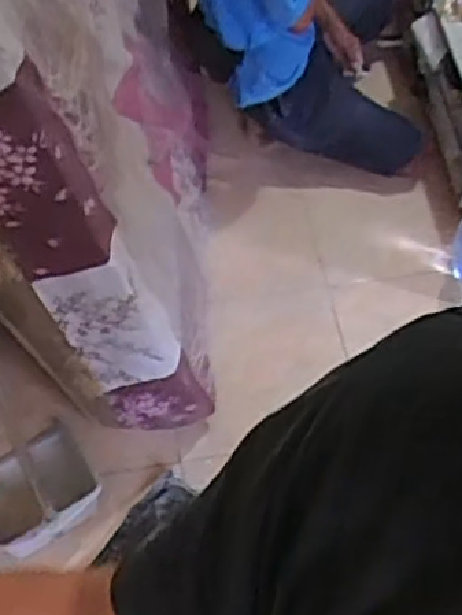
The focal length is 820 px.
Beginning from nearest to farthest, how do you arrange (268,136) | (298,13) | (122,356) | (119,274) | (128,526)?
1. (119,274)
2. (122,356)
3. (128,526)
4. (298,13)
5. (268,136)

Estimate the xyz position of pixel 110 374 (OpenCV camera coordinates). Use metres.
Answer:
(-0.206, 0.117, 1.417)

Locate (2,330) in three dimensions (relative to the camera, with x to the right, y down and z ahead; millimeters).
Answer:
(-361, 40, 1327)

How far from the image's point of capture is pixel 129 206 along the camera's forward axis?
1.47 metres

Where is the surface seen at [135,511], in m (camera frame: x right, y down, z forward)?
(-0.180, 0.382, 1.512)

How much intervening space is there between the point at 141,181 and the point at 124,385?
0.35m

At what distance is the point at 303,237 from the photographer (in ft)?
6.01

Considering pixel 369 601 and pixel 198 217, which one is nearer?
pixel 369 601

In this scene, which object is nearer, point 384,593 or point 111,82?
point 384,593

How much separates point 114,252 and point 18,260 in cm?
13.5

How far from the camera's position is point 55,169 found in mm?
1102

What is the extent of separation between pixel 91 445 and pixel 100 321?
0.34 m

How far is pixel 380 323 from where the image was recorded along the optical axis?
5.450 feet

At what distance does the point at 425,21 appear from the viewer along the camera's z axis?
184.7 centimetres

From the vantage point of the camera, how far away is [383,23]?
202.3cm

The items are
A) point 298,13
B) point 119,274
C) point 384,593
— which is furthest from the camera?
point 298,13

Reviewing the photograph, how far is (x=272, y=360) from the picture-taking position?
174.4 centimetres

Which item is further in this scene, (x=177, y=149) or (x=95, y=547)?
(x=177, y=149)

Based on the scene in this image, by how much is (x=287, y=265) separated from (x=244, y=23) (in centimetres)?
47.4

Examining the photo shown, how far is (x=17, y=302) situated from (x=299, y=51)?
2.827ft

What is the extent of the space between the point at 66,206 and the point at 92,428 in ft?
1.77

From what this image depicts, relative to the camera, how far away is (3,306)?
1.28 meters

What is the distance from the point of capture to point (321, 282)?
175.7cm
